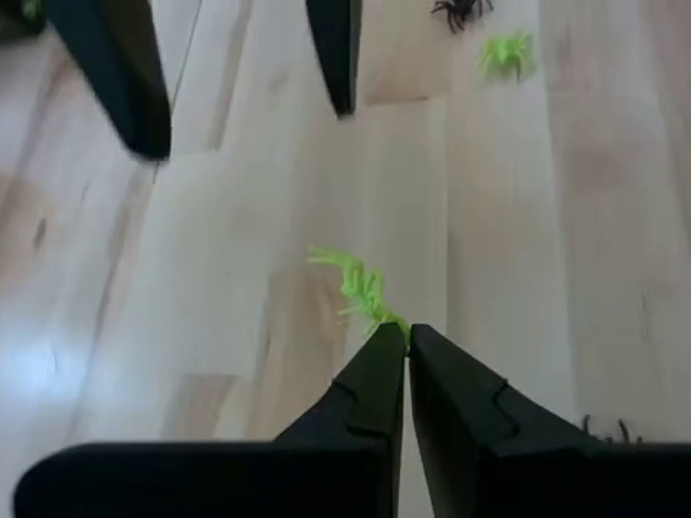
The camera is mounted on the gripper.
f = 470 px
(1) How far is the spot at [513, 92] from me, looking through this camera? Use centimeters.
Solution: Roughly 21.8 centimetres from the viewpoint.
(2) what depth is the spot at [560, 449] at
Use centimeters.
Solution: I'd say 4.1 centimetres.
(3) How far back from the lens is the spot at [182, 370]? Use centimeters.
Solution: Approximately 22.6 centimetres.
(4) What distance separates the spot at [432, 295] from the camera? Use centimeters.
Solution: I'd estimate 19.5 centimetres.
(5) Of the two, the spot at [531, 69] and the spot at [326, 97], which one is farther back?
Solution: The spot at [326, 97] is more distant.
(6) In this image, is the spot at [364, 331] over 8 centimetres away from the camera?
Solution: yes
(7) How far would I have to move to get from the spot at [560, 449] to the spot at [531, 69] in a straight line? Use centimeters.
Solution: ~22.0 centimetres
